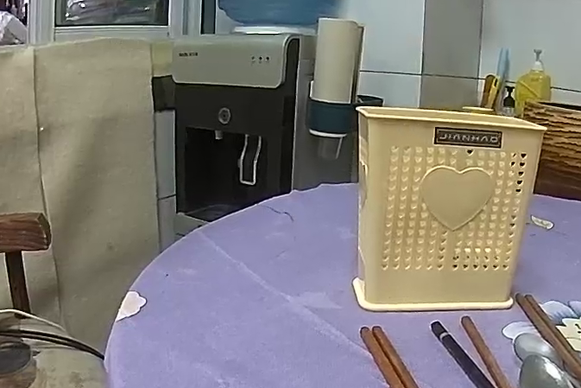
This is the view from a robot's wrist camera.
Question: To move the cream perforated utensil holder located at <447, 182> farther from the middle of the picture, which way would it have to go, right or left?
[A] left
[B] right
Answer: B

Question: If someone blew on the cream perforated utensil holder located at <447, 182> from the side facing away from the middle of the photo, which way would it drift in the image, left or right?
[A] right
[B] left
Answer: B

